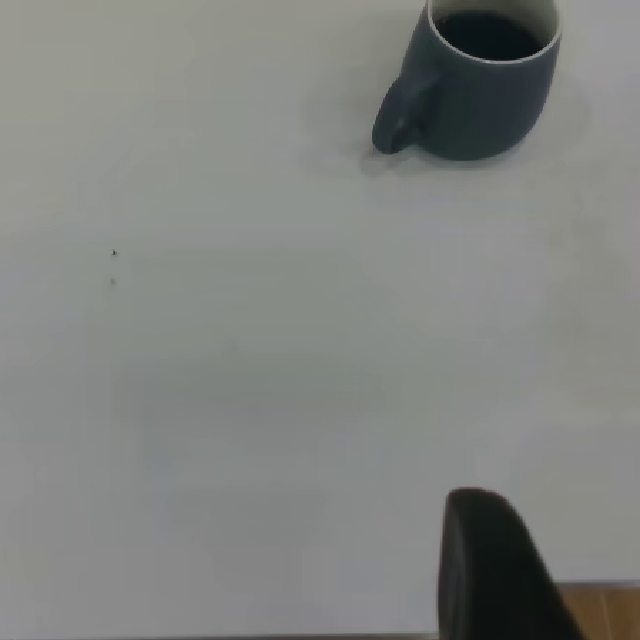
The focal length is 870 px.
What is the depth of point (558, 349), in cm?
52.2
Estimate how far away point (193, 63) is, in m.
0.624
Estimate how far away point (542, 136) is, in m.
0.591
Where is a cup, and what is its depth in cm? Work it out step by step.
Location: (475, 79)
Endpoints: (395, 80), (552, 80)
Size in pixels = 552 - 395 = 157 px
Actual size ≈ 9.3 cm
Depth = focal length · actual size / size in pixels = 870 · 9.3 / 157 = 51.5 cm
